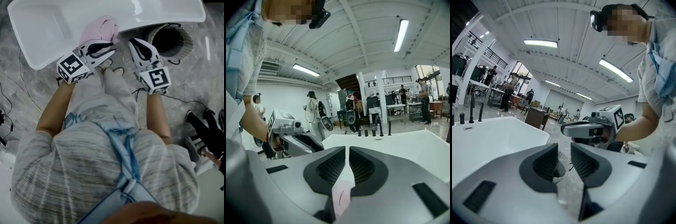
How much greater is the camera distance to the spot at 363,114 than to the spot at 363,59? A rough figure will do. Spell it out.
one hundred eight centimetres

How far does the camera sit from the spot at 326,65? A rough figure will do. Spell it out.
two hundred fifty centimetres

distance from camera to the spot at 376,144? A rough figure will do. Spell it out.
sixty-seven centimetres

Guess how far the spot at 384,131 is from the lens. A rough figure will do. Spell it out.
one hundred eighty centimetres

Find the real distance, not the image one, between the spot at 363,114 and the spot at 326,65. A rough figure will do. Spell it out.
two hundred eighty-nine centimetres

